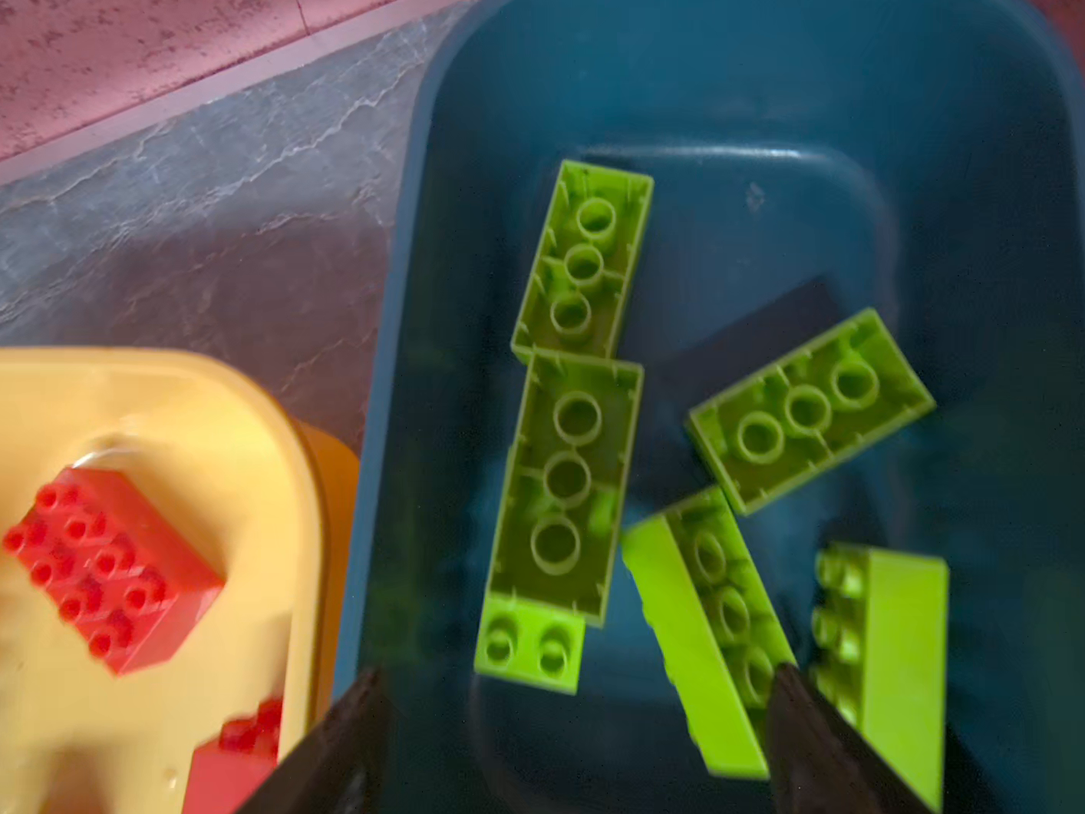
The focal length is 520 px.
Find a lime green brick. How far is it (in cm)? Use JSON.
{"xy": [577, 292], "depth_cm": 16.9}
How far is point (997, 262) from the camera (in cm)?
13.8
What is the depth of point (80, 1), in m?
0.206
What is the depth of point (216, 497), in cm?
18.9
